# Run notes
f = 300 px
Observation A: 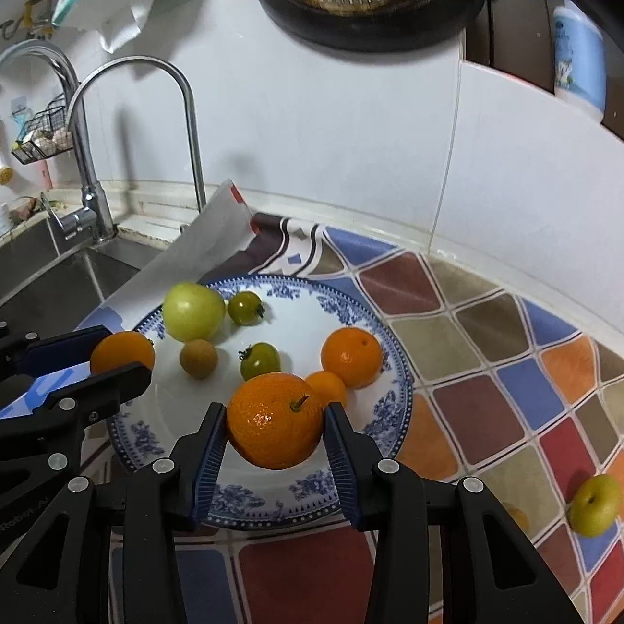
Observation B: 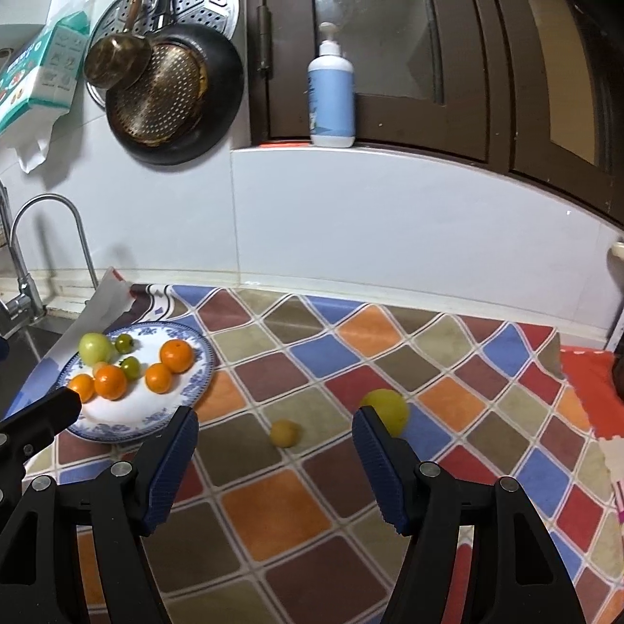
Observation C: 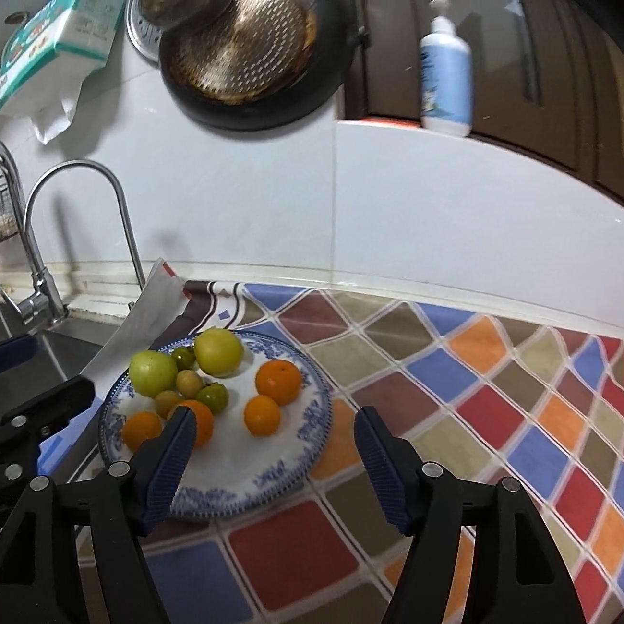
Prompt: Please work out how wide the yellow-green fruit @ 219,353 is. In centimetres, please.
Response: 4.8 centimetres

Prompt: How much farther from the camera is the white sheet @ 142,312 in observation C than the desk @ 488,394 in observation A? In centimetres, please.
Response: 14.4 centimetres

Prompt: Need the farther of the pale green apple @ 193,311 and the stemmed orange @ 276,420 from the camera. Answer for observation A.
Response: The pale green apple

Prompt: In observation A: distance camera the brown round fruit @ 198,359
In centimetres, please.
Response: 20.0 centimetres

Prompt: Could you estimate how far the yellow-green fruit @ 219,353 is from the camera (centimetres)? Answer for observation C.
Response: 27.7 centimetres

